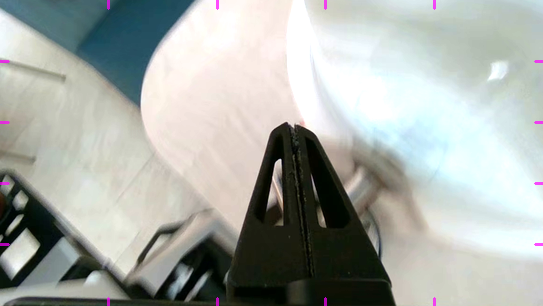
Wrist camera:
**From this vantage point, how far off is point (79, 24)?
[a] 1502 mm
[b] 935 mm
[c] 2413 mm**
b

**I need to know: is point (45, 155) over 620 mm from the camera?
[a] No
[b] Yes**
b

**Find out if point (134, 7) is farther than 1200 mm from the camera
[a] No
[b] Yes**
a

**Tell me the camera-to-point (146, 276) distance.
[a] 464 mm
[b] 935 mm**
b

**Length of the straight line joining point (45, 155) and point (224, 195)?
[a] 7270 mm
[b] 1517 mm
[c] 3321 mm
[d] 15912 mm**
b

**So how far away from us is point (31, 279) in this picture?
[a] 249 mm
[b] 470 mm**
b

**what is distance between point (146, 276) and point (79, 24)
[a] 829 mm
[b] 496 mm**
a

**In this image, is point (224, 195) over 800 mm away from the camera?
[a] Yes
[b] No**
b

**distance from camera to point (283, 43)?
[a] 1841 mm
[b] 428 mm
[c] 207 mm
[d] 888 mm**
b

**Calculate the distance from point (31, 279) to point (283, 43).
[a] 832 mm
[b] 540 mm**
b

